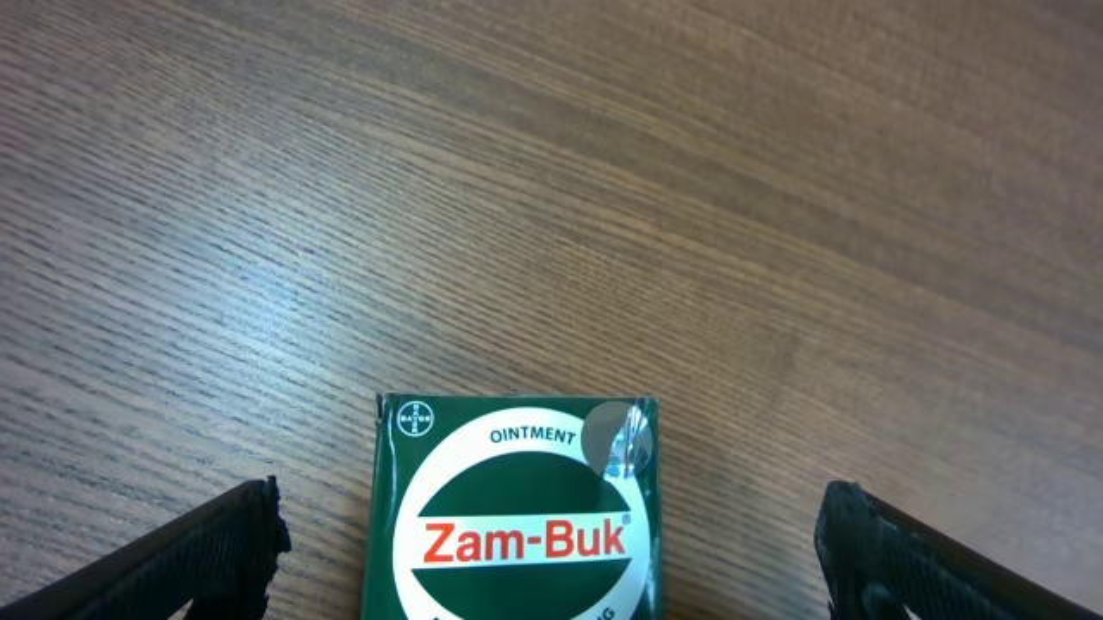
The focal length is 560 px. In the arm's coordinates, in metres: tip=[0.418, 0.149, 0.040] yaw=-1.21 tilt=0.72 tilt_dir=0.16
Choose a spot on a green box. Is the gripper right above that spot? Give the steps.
Green box: pixel (514, 531)
Where the gripper would land: (527, 498)
Gap right in the image: about -0.002 m
Gap up in the image: about -0.007 m
Image right, in the arm's axes = (cos(yaw), sin(yaw)) = (cos(-1.21), sin(-1.21)) = (0.353, -0.936)
Image up, in the arm's axes = (-sin(yaw), cos(yaw)) = (0.936, 0.353)
Move = gap right * image right + gap up * image up = -0.002 * (0.353, -0.936) + (-0.007) * (0.936, 0.353) = (-0.007, -0.001) m
New position = tip + move = (0.418, 0.149) + (-0.007, -0.001) = (0.411, 0.148) m
Length of the move = sqrt((-0.007)^2 + (-0.001)^2) = 0.007 m
Lined up (within 0.02 m)? 0.007 < 0.02, so yes
